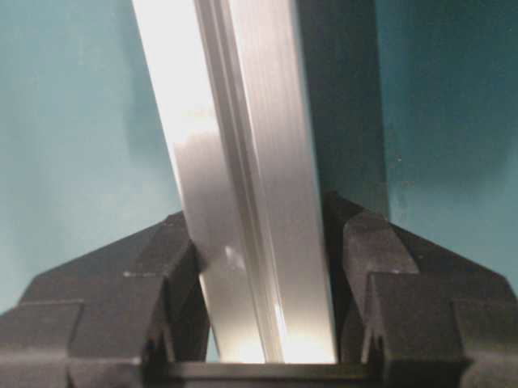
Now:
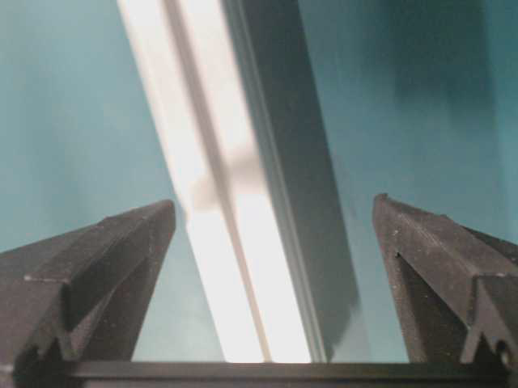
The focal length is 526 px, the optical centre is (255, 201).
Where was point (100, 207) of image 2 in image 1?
[55, 175]
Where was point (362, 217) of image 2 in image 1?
[414, 209]
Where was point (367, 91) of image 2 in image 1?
[448, 36]
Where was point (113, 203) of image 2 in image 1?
[73, 170]
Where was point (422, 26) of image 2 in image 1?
out of view
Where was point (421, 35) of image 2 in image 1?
out of view
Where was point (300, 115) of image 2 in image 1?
[346, 66]
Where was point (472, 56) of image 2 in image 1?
out of view
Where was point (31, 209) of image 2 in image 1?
out of view
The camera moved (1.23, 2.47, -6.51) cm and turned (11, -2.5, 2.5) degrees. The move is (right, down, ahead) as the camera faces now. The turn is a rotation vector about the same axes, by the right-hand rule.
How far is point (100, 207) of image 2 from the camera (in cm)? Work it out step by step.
Same point in image 1: (55, 175)
Lens distortion: small
Corrected for the turn = (55, 175) rotated by (-11, 2.5, -2.5) degrees = (80, 284)
Disparity in y = 284 - 207 = 77 px
Pixels from centre = 284 - 201 = 83 px
Depth = (focal length · move down - pixels from centre · move ahead) / disparity = (526 · 2.47 - 83 · (-6.51)) / 77 = (1299.22 - (-540.33)) / 77 = 1839.55 / 77 = 23.9 cm
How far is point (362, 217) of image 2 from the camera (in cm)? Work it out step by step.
Same point in image 1: (414, 209)
Lens distortion: small
Corrected for the turn = (414, 209) rotated by (-11, 2.5, -2.5) degrees = (445, 305)
Disparity in y = 305 - 217 = 88 px
Pixels from centre = 305 - 201 = 104 px
Depth = (focal length · move down - pixels from centre · move ahead) / disparity = (526 · 2.47 - 104 · (-6.51)) / 88 = (1299.22 - (-677.04)) / 88 = 1976.26 / 88 = 22.5 cm
